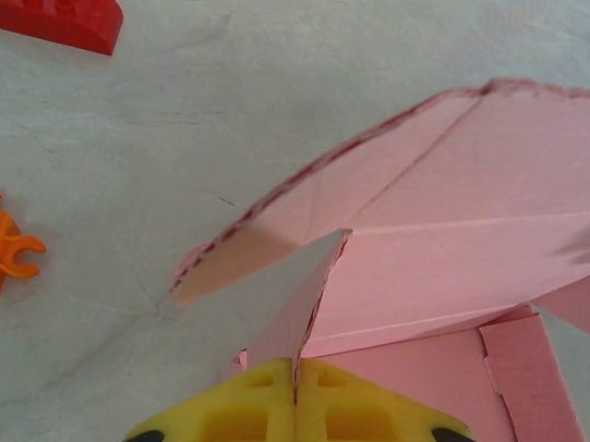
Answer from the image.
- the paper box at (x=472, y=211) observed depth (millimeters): 87
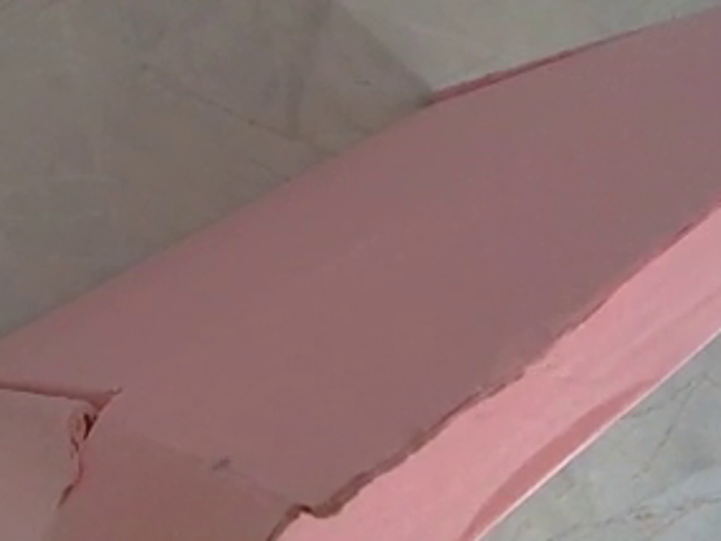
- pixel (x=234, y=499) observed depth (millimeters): 80
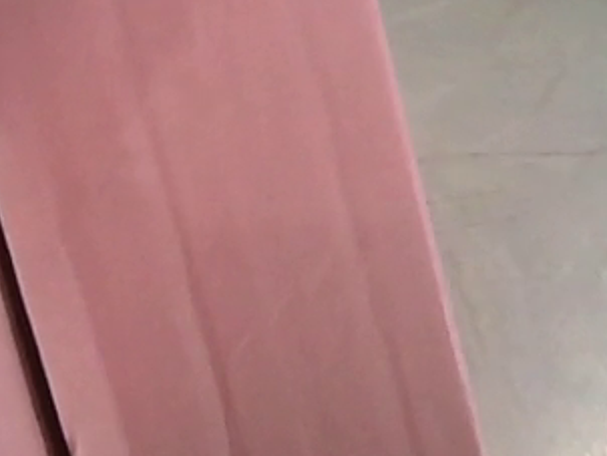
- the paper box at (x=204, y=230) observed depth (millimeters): 72
